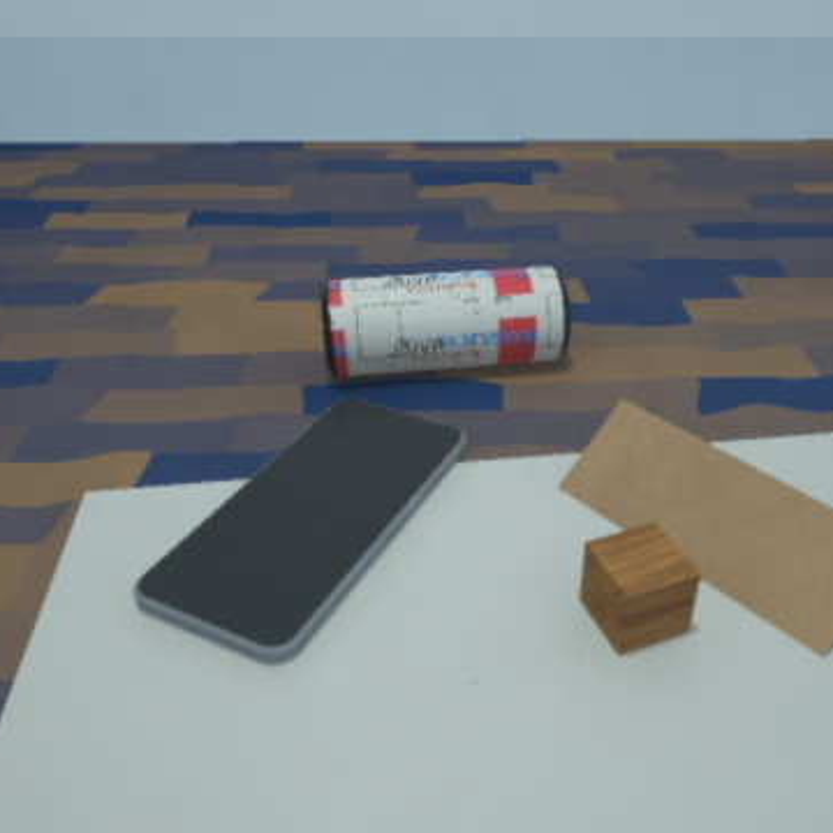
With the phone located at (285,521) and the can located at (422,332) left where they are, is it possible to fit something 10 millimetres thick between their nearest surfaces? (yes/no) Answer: yes
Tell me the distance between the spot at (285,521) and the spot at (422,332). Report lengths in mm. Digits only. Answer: 136
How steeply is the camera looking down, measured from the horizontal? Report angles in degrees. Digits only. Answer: 34
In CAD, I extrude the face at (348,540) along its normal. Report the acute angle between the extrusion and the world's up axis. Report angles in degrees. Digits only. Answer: 0
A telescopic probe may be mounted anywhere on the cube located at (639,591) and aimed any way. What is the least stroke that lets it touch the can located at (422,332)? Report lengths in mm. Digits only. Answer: 159
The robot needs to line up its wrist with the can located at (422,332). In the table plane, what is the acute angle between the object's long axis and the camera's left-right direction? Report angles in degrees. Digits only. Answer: 6
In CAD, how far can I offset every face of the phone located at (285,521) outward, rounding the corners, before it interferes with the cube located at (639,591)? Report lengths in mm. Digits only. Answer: 84
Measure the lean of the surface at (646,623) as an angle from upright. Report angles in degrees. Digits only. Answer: 0
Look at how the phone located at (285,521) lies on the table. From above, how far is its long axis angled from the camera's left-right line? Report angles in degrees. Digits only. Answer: 61
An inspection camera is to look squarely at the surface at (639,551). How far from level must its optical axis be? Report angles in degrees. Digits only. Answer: 90
